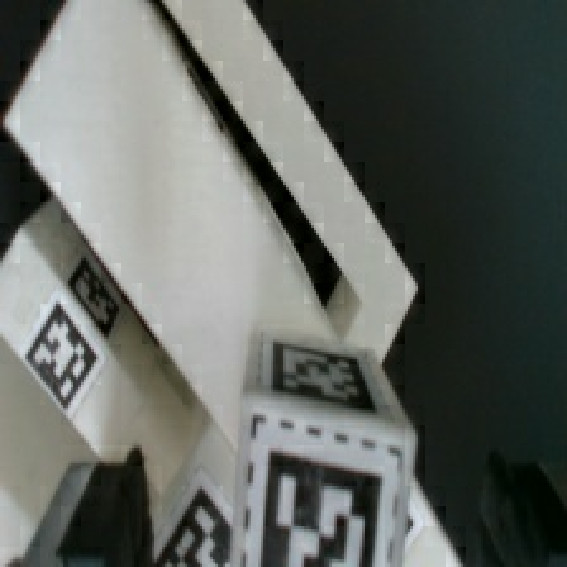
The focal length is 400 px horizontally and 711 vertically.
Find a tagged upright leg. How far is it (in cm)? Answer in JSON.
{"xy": [325, 456], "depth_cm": 6.5}
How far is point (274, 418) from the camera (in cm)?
6.4
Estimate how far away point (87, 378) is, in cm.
16.6
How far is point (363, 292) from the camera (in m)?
0.18
